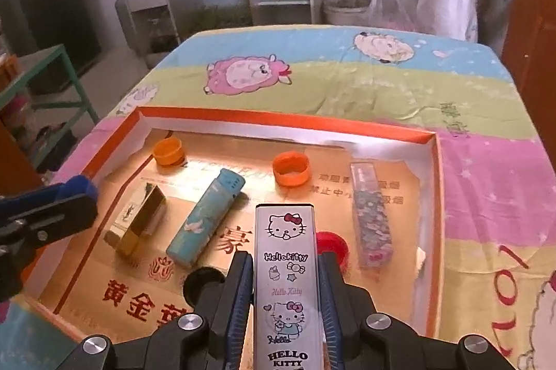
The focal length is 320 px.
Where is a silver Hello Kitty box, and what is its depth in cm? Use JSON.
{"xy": [286, 292], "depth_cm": 11.3}
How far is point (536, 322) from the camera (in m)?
0.153
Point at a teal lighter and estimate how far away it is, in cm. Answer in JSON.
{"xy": [216, 200], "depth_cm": 23.3}
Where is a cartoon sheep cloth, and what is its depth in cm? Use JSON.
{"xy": [237, 74], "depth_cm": 40.5}
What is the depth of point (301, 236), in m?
0.125
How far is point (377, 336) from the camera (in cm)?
7.2
